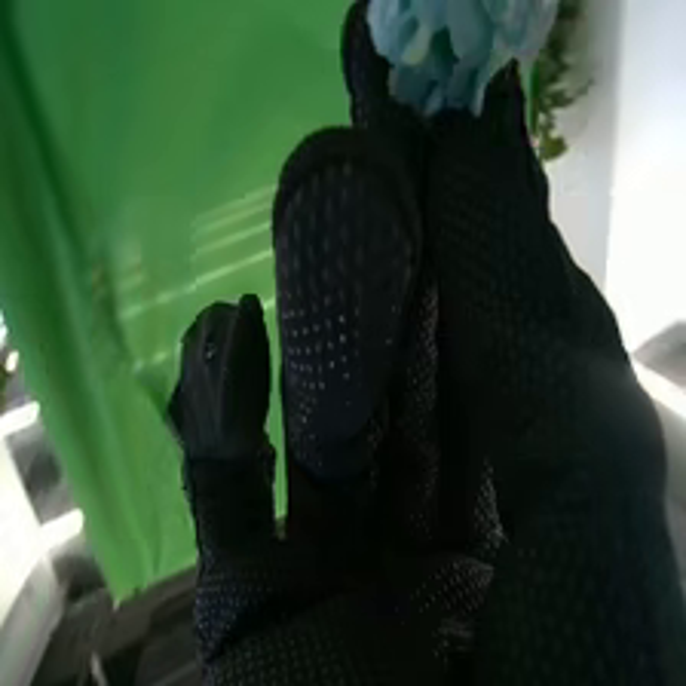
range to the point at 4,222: 95 cm
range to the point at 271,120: 113 cm
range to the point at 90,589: 301 cm
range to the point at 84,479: 113 cm
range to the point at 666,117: 198 cm
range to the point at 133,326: 110 cm
